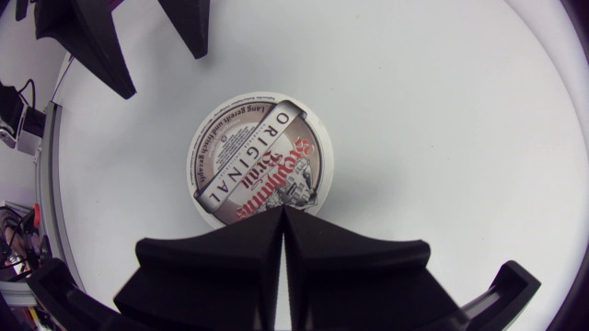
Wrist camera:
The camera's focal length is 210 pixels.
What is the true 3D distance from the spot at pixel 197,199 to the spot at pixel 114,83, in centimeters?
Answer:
around 9.2 cm
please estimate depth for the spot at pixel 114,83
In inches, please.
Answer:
around 2.9 in
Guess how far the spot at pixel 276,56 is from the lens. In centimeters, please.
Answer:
around 14.9 cm
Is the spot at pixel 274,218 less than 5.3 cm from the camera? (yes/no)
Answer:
no
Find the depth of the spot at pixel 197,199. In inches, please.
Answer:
around 5.2 in
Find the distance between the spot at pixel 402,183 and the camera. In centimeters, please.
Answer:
around 11.5 cm
